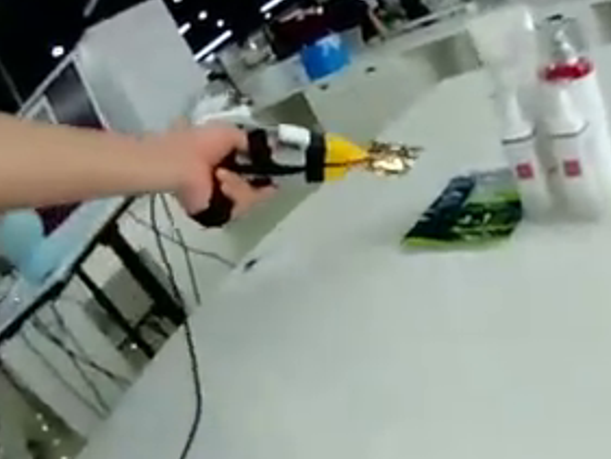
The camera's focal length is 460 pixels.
> Please tell me the depth of the dark green packet near 459,209 as seen from the camera.
(A) 12.4 inches
(B) 17.6 inches
(C) 24.9 inches
(D) 8.7 inches
(B) 17.6 inches
> Guess how far the spot at pixel 111,425 is from the lens.
(A) 26.9 inches
(B) 18.4 inches
(B) 18.4 inches
> Could you check which is nearer to the camera, the spot at pixel 435,420 or the spot at pixel 398,227?
(A) the spot at pixel 435,420
(B) the spot at pixel 398,227
(A) the spot at pixel 435,420
> What distance is the spot at pixel 314,442 from the camera at?
(A) 6.4 inches
(B) 11.2 inches
(B) 11.2 inches
> Report the depth value at the spot at pixel 585,162.
(A) 12.2 inches
(B) 24.9 inches
(C) 50.9 inches
(A) 12.2 inches
> Would you say the spot at pixel 431,290 or the spot at pixel 259,251 is farther from the camera?
(A) the spot at pixel 259,251
(B) the spot at pixel 431,290
(A) the spot at pixel 259,251
> Distance from the dark green packet near 459,209 to the spot at pixel 431,290?
(A) 7.4 inches
(B) 4.8 inches
(B) 4.8 inches
